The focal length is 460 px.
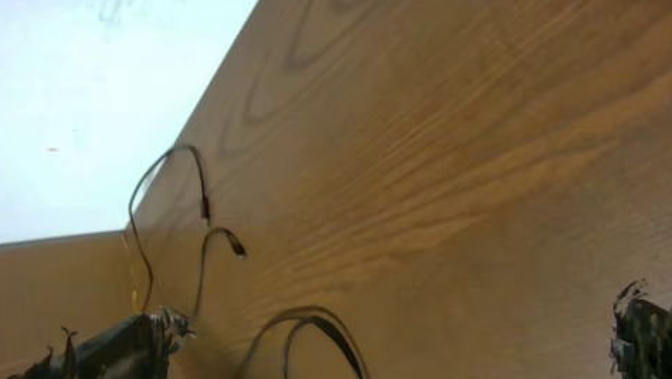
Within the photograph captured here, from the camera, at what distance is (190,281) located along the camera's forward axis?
757 millimetres

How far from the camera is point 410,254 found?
1.253 feet

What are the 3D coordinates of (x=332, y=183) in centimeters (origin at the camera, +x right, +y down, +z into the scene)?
(-0.2, -0.6, 45.7)

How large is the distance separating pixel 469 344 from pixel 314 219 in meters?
0.21

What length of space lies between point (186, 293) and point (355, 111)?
0.50 m

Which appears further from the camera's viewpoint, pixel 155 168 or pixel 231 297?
pixel 155 168

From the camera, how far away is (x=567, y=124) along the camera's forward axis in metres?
0.27

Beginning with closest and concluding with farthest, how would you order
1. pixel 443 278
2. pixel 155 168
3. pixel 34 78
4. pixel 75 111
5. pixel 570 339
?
pixel 570 339, pixel 443 278, pixel 34 78, pixel 75 111, pixel 155 168

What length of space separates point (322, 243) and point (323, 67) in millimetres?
177

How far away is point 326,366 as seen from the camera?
483 mm

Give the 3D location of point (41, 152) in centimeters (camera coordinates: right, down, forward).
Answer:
(-42.5, -5.4, 70.0)

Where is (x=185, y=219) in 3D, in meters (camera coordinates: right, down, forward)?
(-0.241, 0.048, 0.762)

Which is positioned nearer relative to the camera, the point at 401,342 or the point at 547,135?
the point at 547,135

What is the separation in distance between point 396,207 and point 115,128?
493mm

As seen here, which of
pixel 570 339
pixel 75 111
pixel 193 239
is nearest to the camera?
pixel 570 339

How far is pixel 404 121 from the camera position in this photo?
1.235 feet

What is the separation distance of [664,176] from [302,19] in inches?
14.37

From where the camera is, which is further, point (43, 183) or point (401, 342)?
point (43, 183)

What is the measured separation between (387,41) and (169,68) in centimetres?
34.4

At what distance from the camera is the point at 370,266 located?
0.42 m

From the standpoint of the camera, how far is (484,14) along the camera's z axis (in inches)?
12.27

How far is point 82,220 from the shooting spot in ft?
3.09

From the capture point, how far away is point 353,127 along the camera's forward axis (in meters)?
0.43
